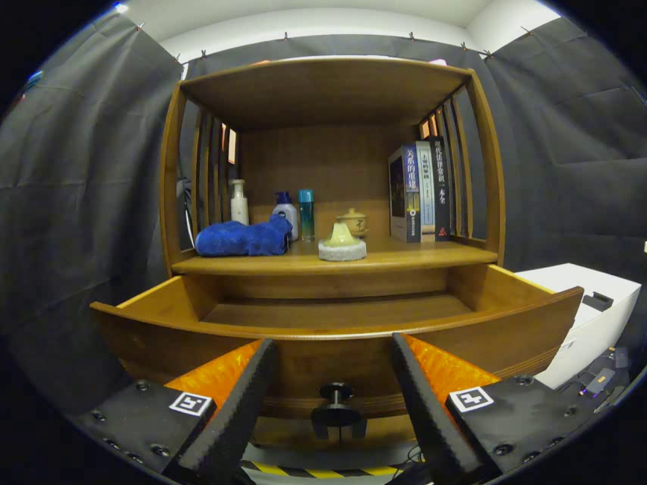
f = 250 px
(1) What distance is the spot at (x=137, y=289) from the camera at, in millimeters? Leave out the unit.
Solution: 792
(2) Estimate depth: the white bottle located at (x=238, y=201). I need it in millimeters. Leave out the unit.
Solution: 640
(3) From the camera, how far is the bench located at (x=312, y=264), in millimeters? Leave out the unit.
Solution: 386
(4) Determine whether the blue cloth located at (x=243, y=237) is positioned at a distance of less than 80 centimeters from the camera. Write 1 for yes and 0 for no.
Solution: 1
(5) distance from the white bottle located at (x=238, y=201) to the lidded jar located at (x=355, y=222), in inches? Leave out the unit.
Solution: 12.8
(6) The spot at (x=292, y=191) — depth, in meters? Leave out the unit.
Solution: 0.725
